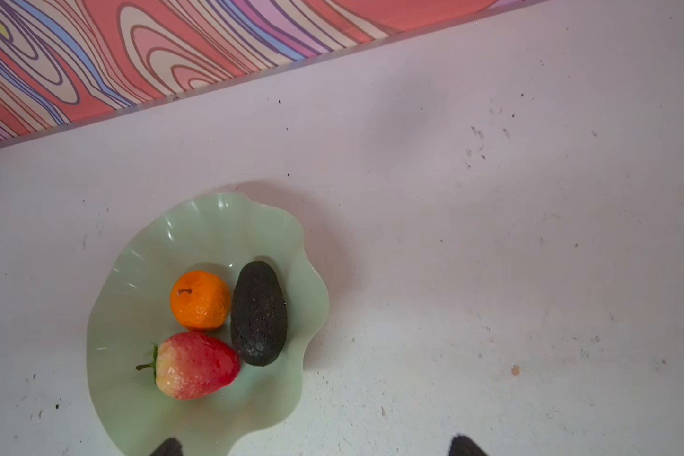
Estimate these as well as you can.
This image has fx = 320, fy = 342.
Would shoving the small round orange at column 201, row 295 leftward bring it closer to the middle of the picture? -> no
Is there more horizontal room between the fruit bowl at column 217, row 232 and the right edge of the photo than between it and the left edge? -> yes
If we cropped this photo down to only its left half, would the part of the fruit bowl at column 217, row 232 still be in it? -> yes
